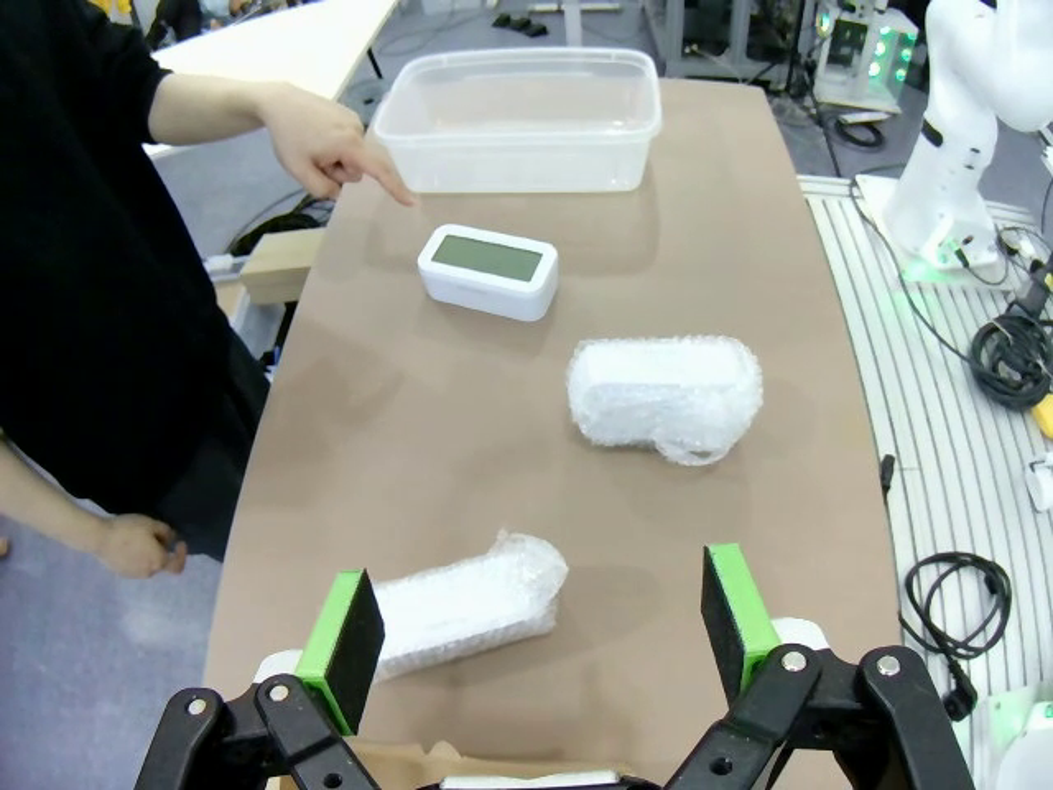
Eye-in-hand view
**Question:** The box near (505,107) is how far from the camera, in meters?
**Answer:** 0.768 m

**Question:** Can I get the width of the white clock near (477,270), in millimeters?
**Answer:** 83 mm

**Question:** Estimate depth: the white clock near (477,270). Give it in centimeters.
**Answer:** 57.8 cm

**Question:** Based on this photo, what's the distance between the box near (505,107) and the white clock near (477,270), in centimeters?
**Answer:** 34.2 cm

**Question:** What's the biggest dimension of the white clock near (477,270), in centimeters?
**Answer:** 14.2 cm

